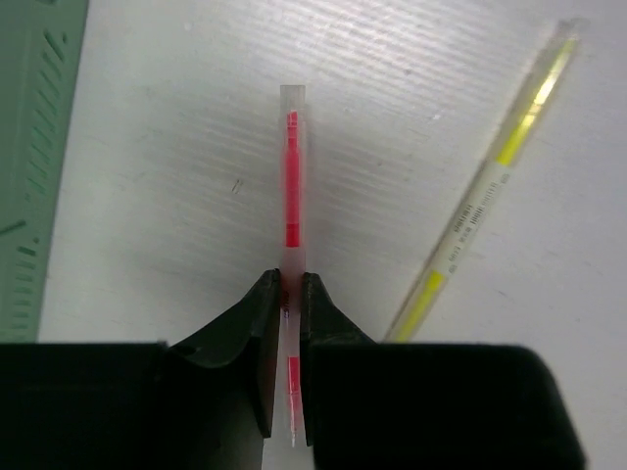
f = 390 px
(1) Is the spot at (348, 110) set back farther from the camera than the spot at (261, 431)?
Solution: yep
(2) Camera distance of the spot at (84, 248)? (in centimetres)
Solution: 16.9 centimeters
(3) Need depth of the spot at (596, 296) from the camera. (in centimetres)
Solution: 16.8 centimeters
(4) what depth is the spot at (252, 237) at
(in centimetres)
Solution: 16.4 centimeters
(5) Give the depth of the spot at (293, 281) relative to the camera. (in centimetres)
Solution: 16.4 centimeters
